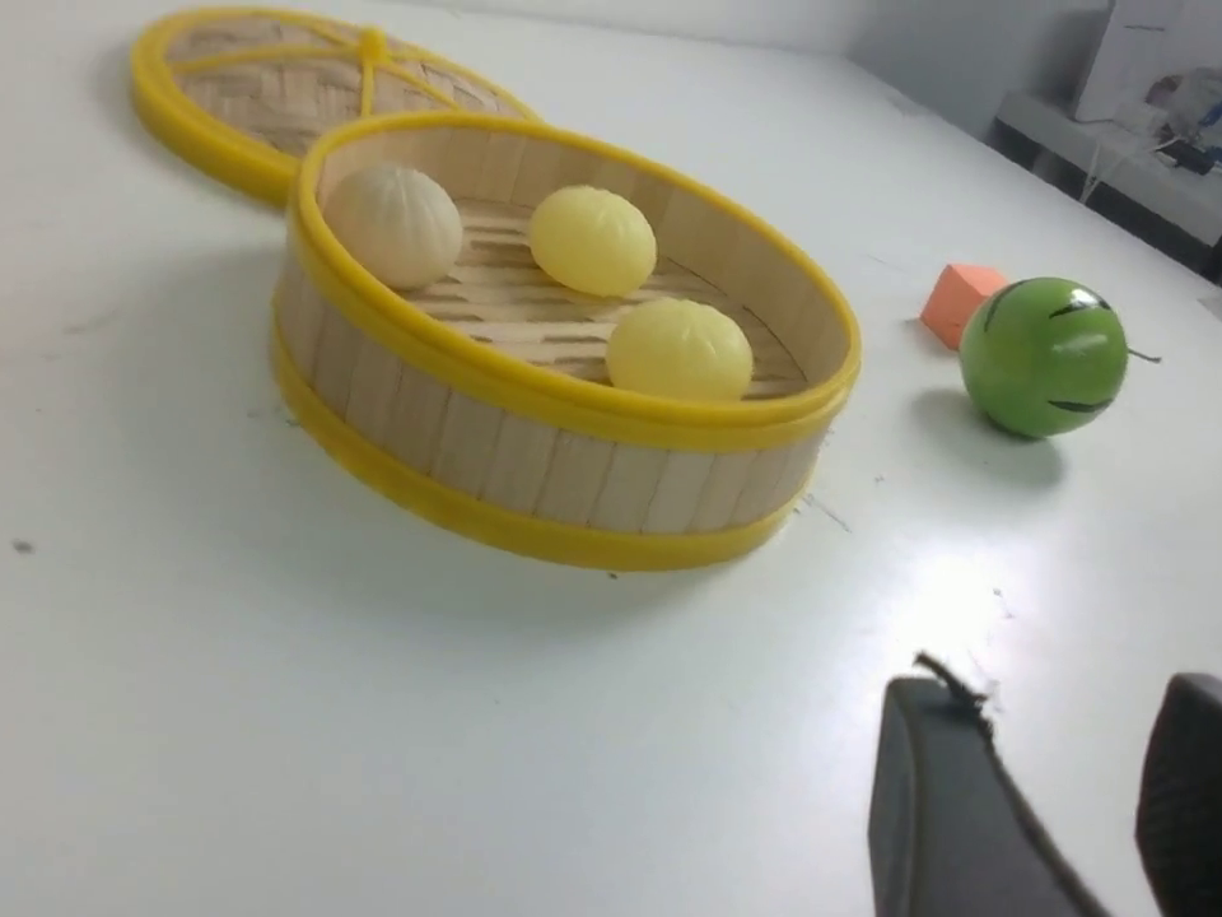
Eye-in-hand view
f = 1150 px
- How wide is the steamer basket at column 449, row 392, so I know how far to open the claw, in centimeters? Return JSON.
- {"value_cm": 19.9}
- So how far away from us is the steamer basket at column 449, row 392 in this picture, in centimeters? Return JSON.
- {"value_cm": 36.3}
